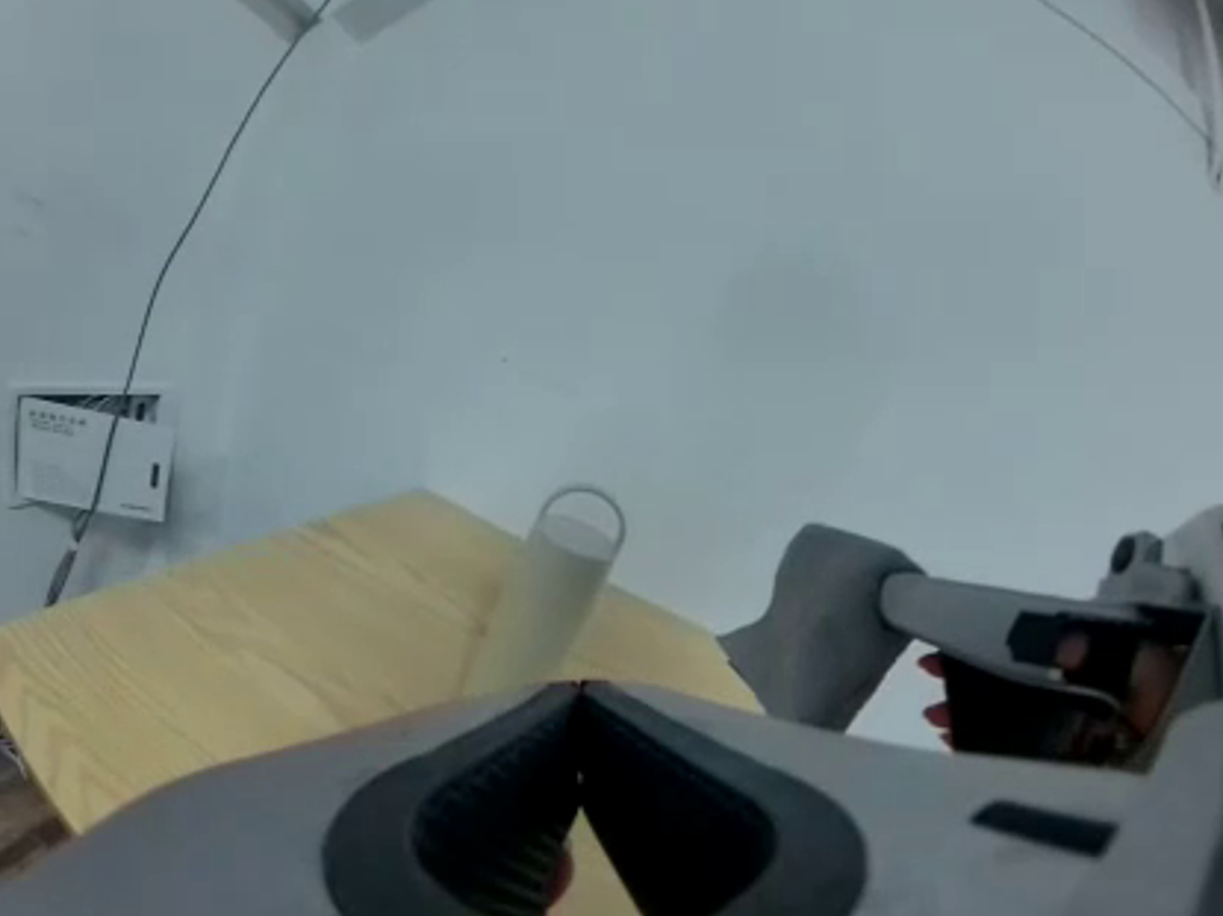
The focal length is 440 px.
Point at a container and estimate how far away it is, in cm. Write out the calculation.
Location: (549, 584)
Edges: (514, 582), (587, 615)
Apparent size = sqrt((587 - 514)^2 + (615 - 582)^2) = 80 px
Real size ≈ 5.0 cm
Depth = focal length * real size / apparent size = 440 * 5.0 / 80 = 27.5 cm
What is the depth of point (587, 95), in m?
0.597
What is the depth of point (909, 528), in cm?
55.6
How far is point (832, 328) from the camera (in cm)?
55.9
